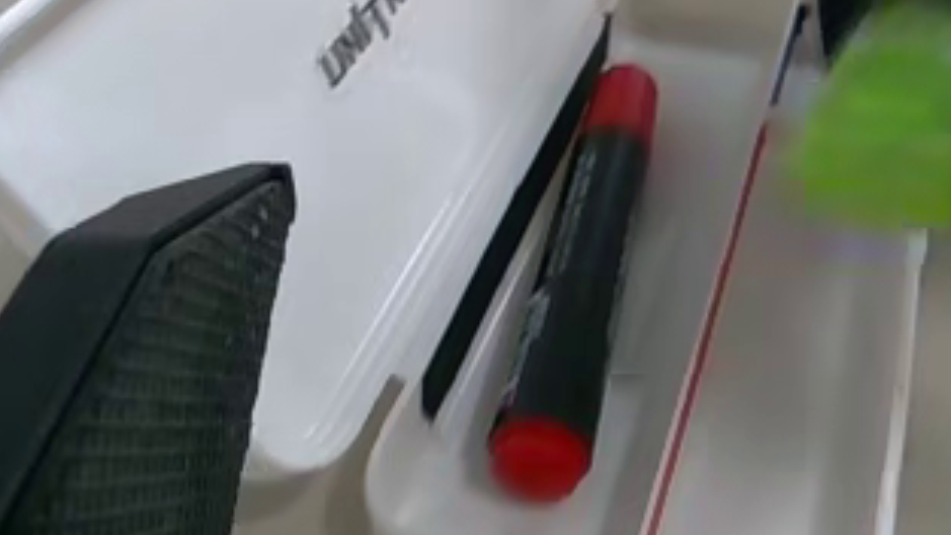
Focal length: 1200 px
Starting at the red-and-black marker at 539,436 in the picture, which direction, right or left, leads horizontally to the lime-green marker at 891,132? right
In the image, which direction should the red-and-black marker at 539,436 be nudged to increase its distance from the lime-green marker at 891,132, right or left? left
